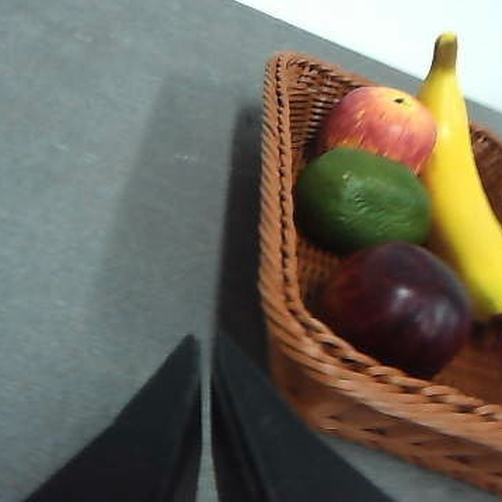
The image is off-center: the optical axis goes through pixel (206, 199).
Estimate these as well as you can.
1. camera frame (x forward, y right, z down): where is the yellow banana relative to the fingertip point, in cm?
25.5, 15.3, -2.6
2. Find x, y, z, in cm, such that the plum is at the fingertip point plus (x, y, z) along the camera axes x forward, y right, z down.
14.1, 7.7, 1.4
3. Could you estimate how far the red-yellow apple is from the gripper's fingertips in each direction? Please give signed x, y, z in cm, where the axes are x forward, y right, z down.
25.7, 10.2, -7.5
